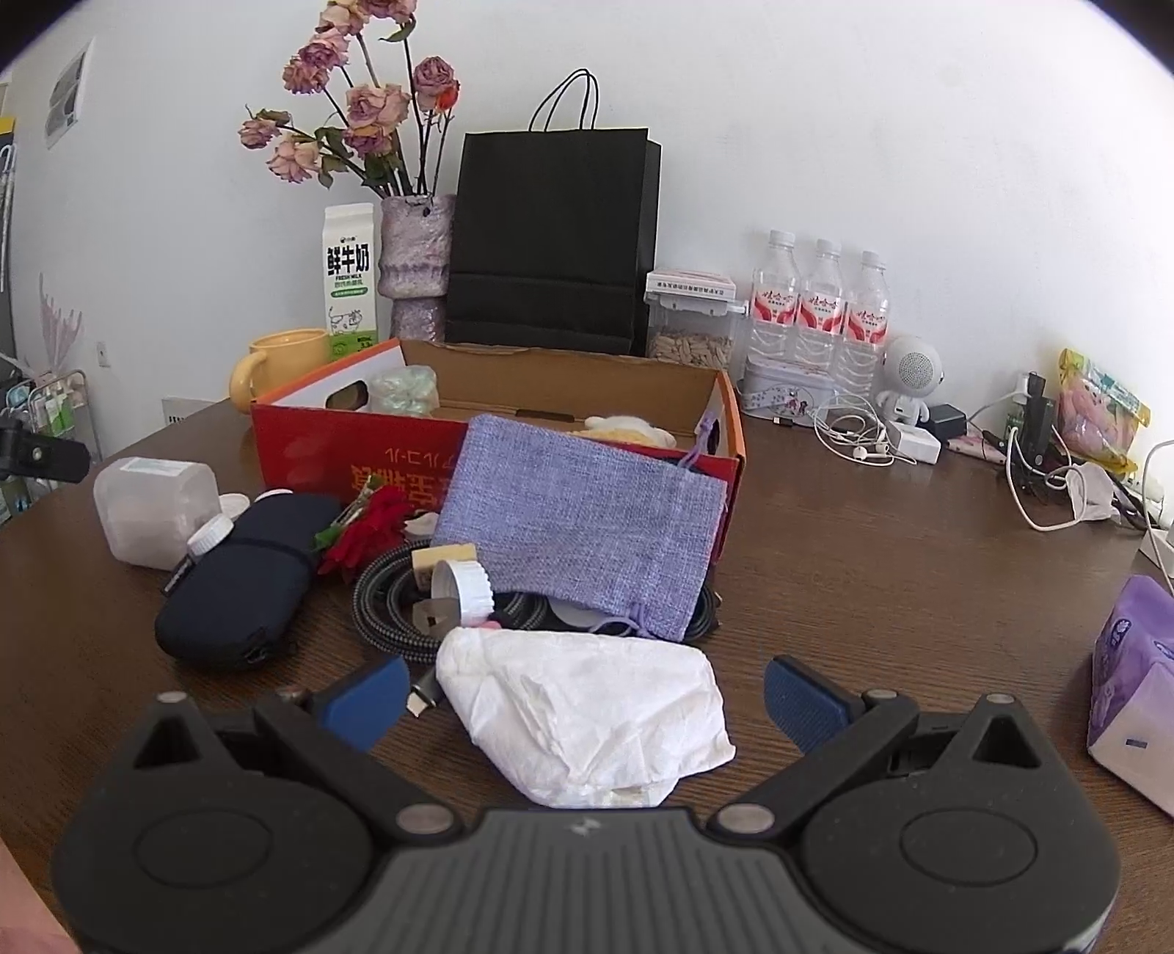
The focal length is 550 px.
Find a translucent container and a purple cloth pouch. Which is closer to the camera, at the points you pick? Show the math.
Translucent container: at (152, 505), depth ~ 24.0 cm
Purple cloth pouch: at (585, 521), depth ~ 28.1 cm
Depths: 24.0 < 28.1
Closer: translucent container
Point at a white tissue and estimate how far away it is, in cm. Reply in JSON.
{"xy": [585, 720], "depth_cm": 17.8}
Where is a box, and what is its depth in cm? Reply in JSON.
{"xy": [320, 439], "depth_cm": 32.5}
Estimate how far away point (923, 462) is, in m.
0.542
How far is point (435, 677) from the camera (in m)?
0.200
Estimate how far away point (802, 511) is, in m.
0.404
